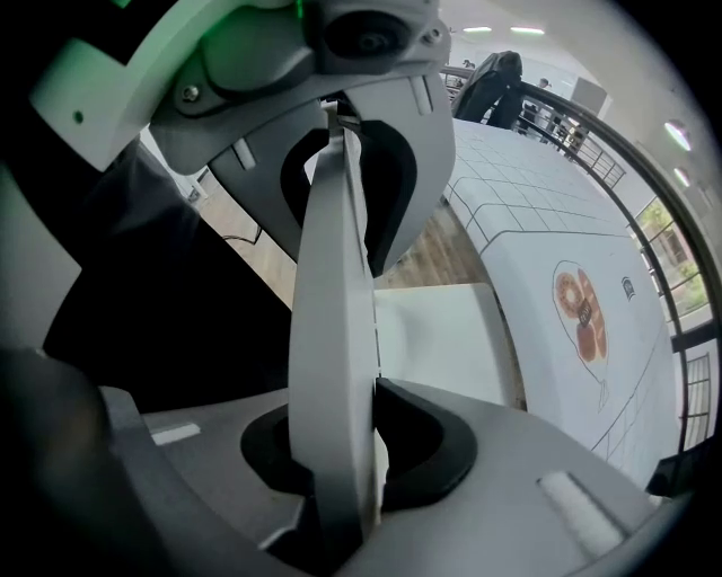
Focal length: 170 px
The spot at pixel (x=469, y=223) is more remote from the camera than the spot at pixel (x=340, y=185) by 133 mm.
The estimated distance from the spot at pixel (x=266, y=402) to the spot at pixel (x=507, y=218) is 307 mm.
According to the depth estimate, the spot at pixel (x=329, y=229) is 73 mm from the camera.
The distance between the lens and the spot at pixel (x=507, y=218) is 180 mm.
